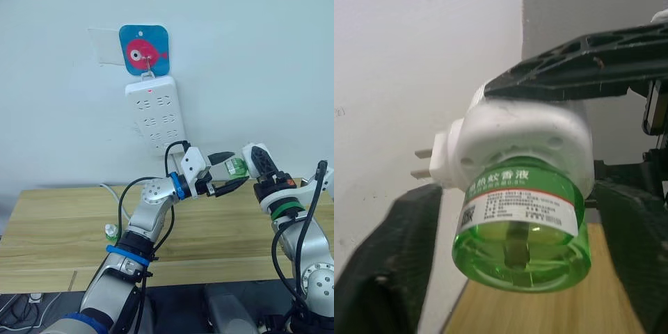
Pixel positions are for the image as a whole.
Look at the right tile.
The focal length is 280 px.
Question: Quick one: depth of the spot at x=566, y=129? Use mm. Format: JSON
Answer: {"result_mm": 88}

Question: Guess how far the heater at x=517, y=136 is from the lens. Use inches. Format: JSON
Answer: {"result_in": 3.5}

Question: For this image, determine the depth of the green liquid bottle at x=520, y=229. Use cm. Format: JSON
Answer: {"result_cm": 7.2}

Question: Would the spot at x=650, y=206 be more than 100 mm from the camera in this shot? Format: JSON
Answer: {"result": false}

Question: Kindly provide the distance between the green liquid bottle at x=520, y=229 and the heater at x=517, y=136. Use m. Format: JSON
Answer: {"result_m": 0.032}

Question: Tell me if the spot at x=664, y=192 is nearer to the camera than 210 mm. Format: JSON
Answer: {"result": true}

